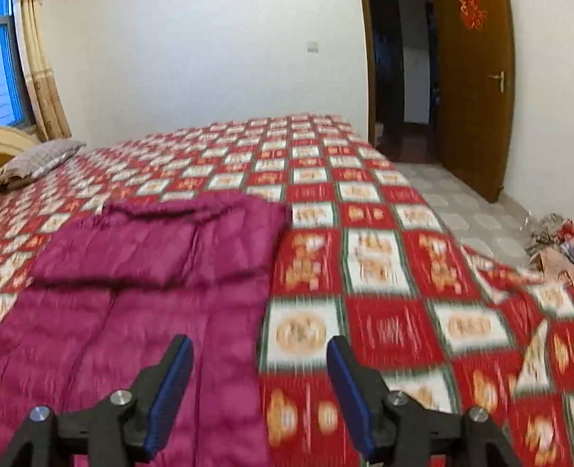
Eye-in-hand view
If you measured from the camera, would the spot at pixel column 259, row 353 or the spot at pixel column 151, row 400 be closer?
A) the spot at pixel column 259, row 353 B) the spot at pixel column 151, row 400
B)

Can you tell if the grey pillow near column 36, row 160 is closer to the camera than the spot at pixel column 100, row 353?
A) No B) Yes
A)

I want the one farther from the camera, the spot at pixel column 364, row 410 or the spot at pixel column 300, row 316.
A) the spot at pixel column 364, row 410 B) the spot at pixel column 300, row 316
B)

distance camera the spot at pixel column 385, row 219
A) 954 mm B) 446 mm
B)

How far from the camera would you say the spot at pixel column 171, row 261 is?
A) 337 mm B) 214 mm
A)

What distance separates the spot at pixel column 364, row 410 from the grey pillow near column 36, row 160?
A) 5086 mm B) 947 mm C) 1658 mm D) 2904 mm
C)

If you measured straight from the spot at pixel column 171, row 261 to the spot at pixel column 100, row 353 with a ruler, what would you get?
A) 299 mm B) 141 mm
B)

